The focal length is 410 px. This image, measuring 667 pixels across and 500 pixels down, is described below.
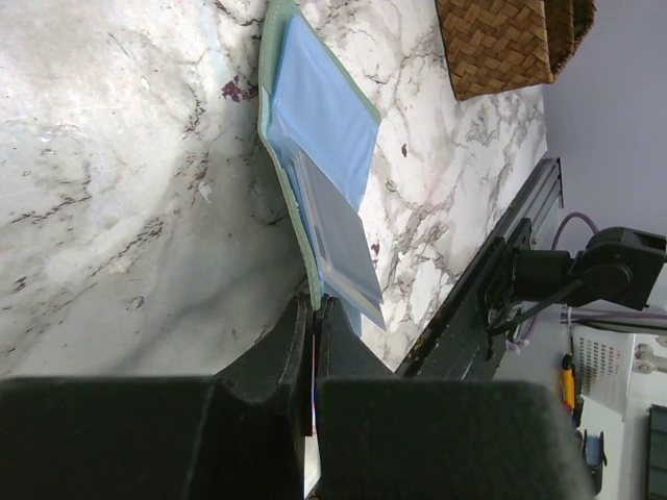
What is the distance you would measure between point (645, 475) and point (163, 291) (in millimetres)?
2798

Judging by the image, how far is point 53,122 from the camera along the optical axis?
0.413ft

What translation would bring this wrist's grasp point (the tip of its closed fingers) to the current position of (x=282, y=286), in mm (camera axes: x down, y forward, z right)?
(-3, 57, -20)

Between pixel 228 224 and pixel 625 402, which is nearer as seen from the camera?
pixel 228 224

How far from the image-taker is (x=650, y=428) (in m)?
2.287

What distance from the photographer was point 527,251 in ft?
1.573

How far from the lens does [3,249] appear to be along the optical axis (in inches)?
4.62

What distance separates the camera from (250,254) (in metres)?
0.189

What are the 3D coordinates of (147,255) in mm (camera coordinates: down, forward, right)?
(0, 151, -70)

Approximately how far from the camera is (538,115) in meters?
0.604

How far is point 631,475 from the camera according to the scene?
213.0 cm

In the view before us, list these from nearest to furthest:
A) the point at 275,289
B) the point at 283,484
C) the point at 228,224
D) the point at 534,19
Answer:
the point at 283,484, the point at 228,224, the point at 275,289, the point at 534,19

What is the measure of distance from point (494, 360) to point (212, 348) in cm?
38.6

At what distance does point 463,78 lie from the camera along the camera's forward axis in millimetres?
347

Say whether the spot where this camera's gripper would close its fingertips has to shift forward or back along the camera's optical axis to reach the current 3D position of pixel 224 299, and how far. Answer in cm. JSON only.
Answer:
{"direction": "forward", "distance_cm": 3.0}

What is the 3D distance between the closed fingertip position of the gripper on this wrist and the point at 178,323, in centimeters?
5.8

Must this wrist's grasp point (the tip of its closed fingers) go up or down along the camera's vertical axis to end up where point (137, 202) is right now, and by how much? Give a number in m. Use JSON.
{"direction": "up", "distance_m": 0.038}

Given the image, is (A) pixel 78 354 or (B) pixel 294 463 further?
(A) pixel 78 354

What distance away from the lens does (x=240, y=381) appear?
7.3 centimetres

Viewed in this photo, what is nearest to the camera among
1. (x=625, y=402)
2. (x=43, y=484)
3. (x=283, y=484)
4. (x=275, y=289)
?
(x=43, y=484)

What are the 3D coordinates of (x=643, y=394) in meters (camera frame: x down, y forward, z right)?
(0.859, 2.490, 1.891)

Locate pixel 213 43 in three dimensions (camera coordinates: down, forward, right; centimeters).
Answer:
(-8.9, 16.9, -5.2)

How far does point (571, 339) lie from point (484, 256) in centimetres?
59.3

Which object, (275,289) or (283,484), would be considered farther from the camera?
(275,289)

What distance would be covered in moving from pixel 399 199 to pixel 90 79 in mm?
205

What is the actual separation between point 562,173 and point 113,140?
73.2 cm

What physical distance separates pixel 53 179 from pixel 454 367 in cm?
35.2
